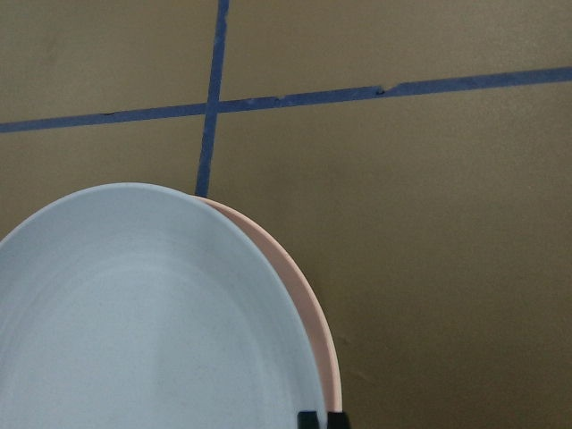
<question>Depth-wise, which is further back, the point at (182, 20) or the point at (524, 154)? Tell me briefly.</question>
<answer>The point at (182, 20) sits farther back.</answer>
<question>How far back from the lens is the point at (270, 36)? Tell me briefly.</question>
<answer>Roughly 32.6 centimeters from the viewpoint.</answer>
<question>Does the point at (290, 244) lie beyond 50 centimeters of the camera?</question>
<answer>nope</answer>
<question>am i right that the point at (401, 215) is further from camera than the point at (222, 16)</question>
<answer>nope</answer>
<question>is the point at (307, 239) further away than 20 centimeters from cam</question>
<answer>yep</answer>
